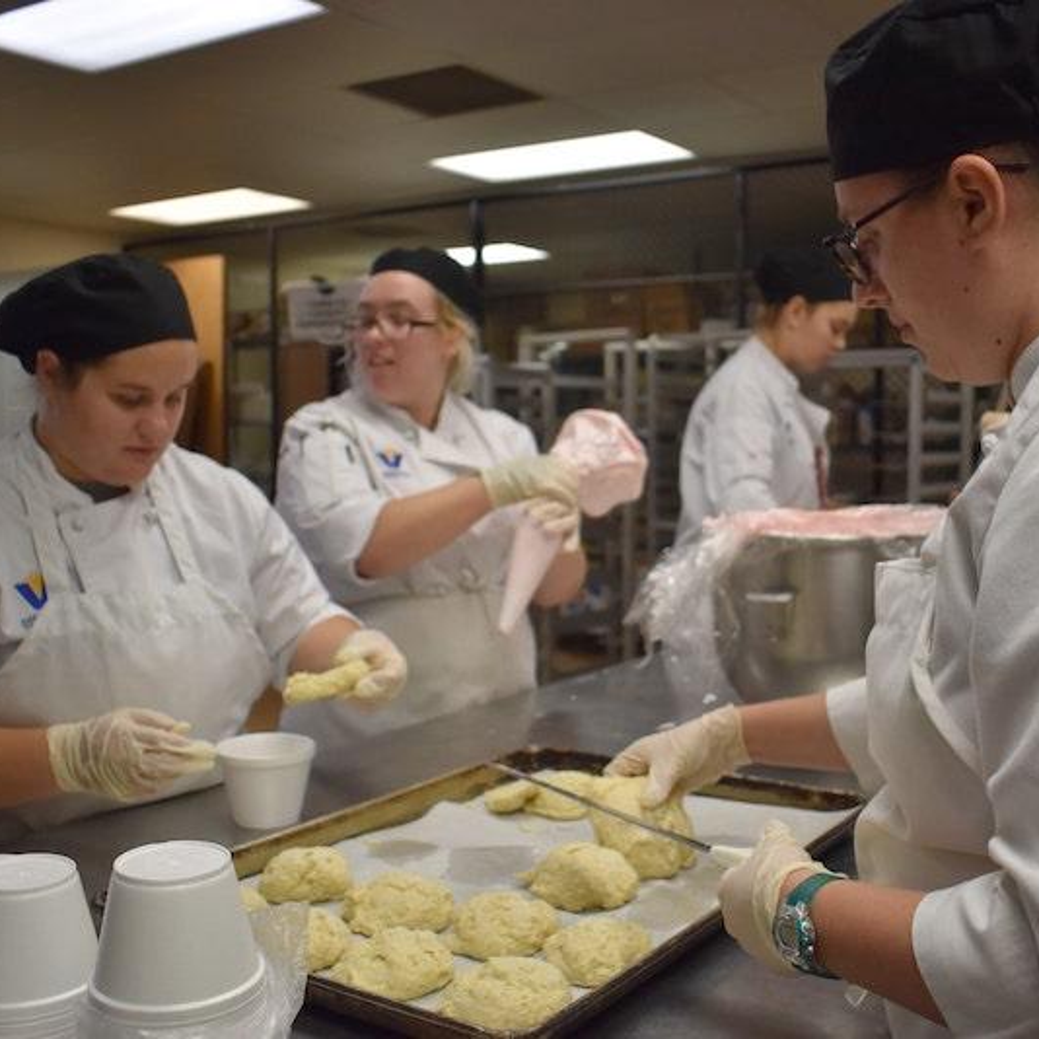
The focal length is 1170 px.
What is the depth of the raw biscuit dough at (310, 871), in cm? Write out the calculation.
Edges: (257, 879), (352, 879)
True size ≈ 11.1 cm
Apparent size = 352 - 257 = 95 px
Depth = focal length * true size / apparent size = 1170 * 11.1 / 95 = 136.7 cm
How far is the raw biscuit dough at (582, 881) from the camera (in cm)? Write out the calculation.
Edges: (526, 880), (640, 880)
True size ≈ 13.6 cm
Apparent size = 640 - 526 = 114 px
Depth = focal length * true size / apparent size = 1170 * 13.6 / 114 = 139.6 cm
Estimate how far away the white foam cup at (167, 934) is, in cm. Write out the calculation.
Edges: (177, 840), (177, 1029)
True size ≈ 12.4 cm
Apparent size = 1029 - 840 = 189 px
Depth = focal length * true size / apparent size = 1170 * 12.4 / 189 = 76.8 cm
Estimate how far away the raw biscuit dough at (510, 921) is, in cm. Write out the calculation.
Edges: (450, 929), (558, 919)
True size ≈ 12.0 cm
Apparent size = sqrt((558 - 450)^2 + (929 - 919)^2) = 108 px
Depth = focal length * true size / apparent size = 1170 * 12.0 / 108 = 130.0 cm
